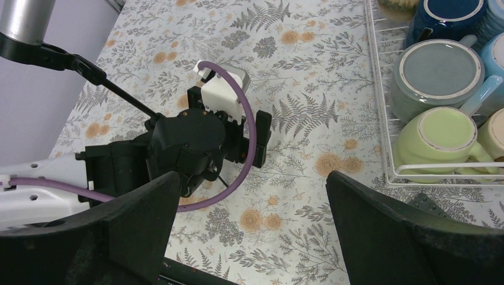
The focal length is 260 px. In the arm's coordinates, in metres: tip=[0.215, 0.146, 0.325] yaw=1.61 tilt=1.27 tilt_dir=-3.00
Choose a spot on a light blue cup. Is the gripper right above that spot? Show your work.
Light blue cup: pixel (492, 51)
Where the gripper would land: (313, 222)
Error right in the picture ≈ 0.249 m
Error up in the picture ≈ 0.186 m
Picture right, in the arm's axes = (cos(yaw), sin(yaw)) = (cos(1.61), sin(1.61)) = (-0.039, 0.999)
Picture up, in the arm's axes = (-sin(yaw), cos(yaw)) = (-0.999, -0.039)
Move = error right × picture right + error up × picture up = 0.249 × (-0.039, 0.999) + 0.186 × (-0.999, -0.039) = (-0.196, 0.241) m
Goal = tip + move = (0.215, 0.146) + (-0.196, 0.241) = (0.019, 0.387) m
Length of the move = √((-0.196)² + 0.241²) = 0.311 m
Lined up (within 0.02 m)? 0.311 ≥ 0.02, so no
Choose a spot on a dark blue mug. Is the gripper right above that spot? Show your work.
Dark blue mug: pixel (447, 19)
Where the gripper would land: (313, 222)
Error right in the picture ≈ 0.219 m
Error up in the picture ≈ 0.255 m
Picture right, in the arm's axes = (cos(yaw), sin(yaw)) = (cos(1.61), sin(1.61)) = (-0.039, 0.999)
Picture up, in the arm's axes = (-sin(yaw), cos(yaw)) = (-0.999, -0.039)
Move = error right × picture right + error up × picture up = 0.219 × (-0.039, 0.999) + 0.255 × (-0.999, -0.039) = (-0.263, 0.209) m
Goal = tip + move = (0.215, 0.146) + (-0.263, 0.209) = (-0.048, 0.355) m
Length of the move = √((-0.263)² + 0.209²) = 0.336 m
Lined up (within 0.02 m)? 0.336 ≥ 0.02, so no
